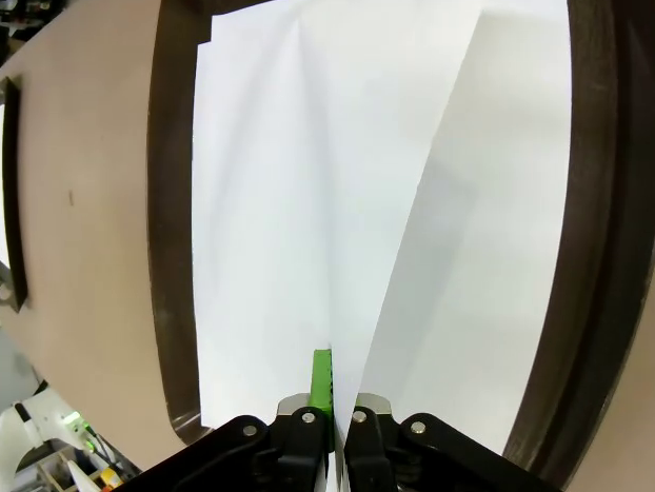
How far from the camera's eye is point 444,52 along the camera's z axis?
0.157 meters

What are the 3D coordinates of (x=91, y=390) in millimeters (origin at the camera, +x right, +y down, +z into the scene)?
(-329, 197, 428)

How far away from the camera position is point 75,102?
32.4cm

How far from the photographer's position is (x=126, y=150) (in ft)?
0.940

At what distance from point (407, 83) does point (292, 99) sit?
64mm

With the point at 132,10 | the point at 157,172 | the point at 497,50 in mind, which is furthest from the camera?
the point at 132,10

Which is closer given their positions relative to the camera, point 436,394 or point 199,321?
point 436,394

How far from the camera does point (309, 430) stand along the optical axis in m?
0.095

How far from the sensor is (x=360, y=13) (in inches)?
6.73

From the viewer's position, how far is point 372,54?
6.80 inches

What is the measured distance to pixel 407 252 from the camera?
18.6 centimetres

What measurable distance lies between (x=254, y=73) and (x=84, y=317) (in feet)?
1.172

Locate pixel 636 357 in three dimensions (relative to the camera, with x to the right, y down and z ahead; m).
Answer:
(0.150, 0.053, 0.135)

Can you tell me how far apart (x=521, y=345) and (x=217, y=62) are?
0.241m

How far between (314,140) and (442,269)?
94 millimetres

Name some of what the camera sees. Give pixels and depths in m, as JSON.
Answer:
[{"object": "pinched sheet", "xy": [447, 205], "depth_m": 0.172}]

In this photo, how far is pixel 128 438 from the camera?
402 millimetres

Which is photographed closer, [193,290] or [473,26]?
[473,26]
